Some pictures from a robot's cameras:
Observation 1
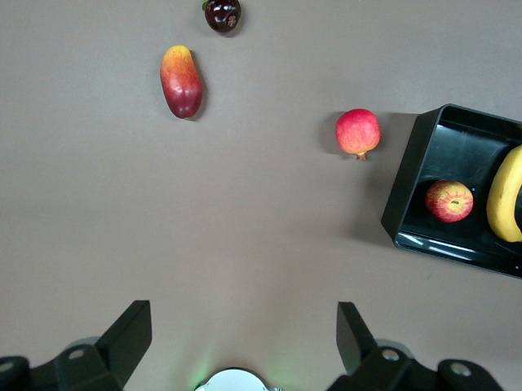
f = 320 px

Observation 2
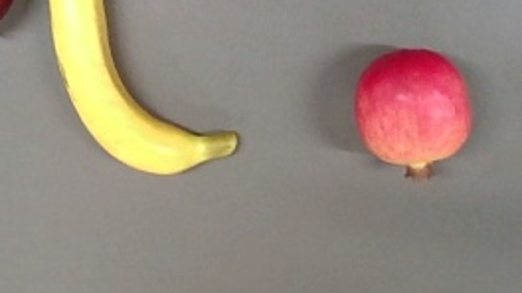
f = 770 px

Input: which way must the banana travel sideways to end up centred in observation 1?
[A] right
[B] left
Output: [B] left
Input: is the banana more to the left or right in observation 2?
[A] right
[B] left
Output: [B] left
